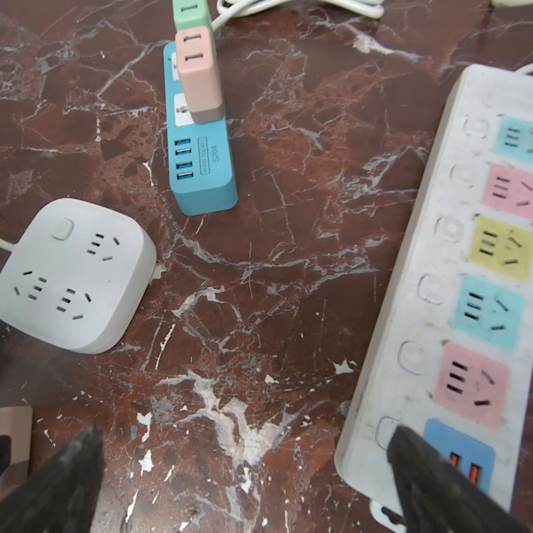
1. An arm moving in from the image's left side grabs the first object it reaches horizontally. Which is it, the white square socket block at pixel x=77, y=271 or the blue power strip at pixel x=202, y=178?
the white square socket block
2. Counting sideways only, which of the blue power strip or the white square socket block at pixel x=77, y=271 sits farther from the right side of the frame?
the white square socket block
